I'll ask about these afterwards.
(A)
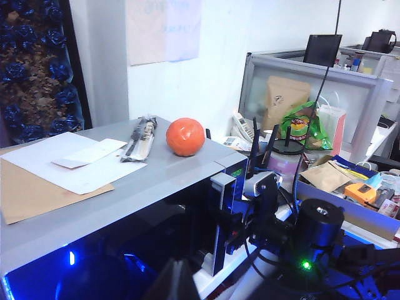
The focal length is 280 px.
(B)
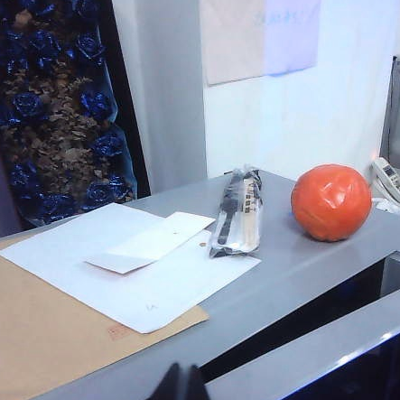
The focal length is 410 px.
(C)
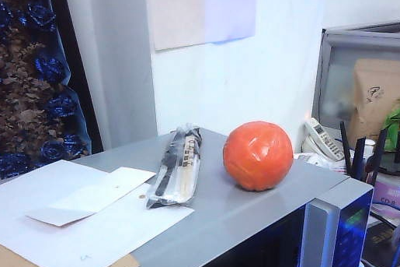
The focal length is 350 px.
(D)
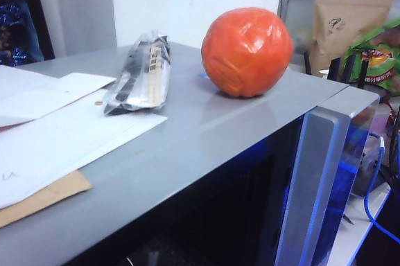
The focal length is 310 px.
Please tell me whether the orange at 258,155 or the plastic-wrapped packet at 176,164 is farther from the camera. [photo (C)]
The plastic-wrapped packet sits farther back.
